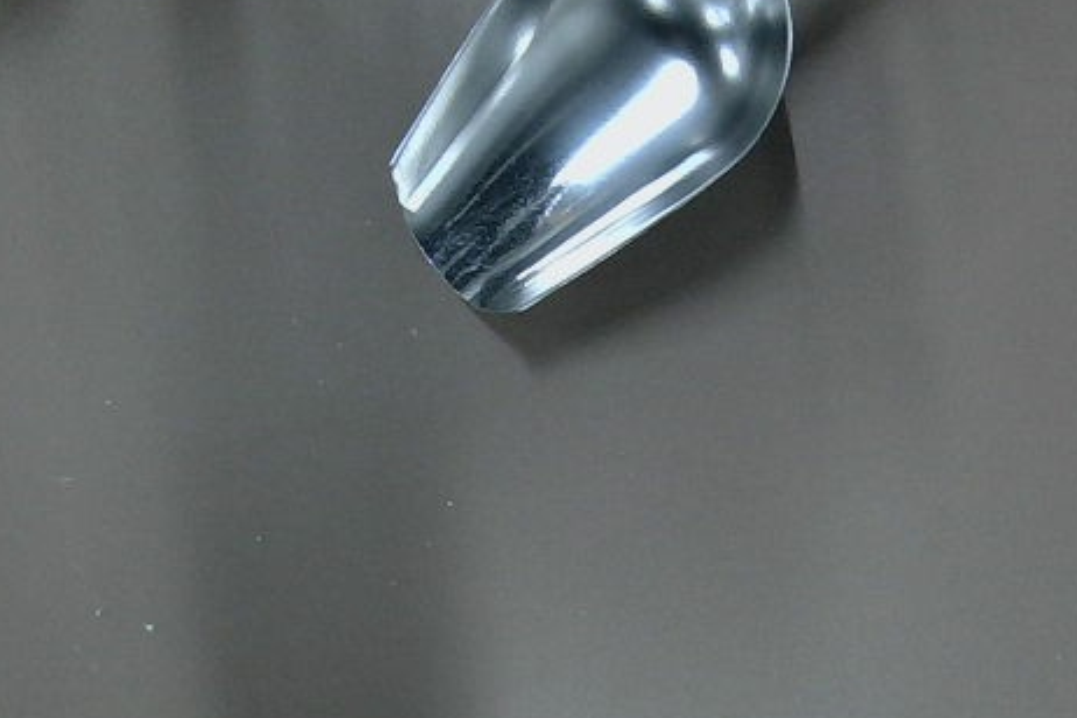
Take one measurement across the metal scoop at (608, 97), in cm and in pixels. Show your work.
True size ≈ 9.4 cm
Opposite edges: (492, 8), (716, 179)
Apparent size = sqrt((716 - 492)^2 + (179 - 8)^2) = 282 px
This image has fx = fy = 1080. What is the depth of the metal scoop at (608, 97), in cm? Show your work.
Distance from the camera = focal length * true size / apparent size = 1080 * 9.4 / 282 = 36.0 cm
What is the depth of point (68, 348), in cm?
39.7
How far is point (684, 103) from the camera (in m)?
0.36
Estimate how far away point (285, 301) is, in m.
0.39
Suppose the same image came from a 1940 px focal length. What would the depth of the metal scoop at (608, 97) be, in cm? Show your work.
Distance from the camera = focal length * true size / apparent size = 1940 * 9.4 / 282 = 64.7 cm
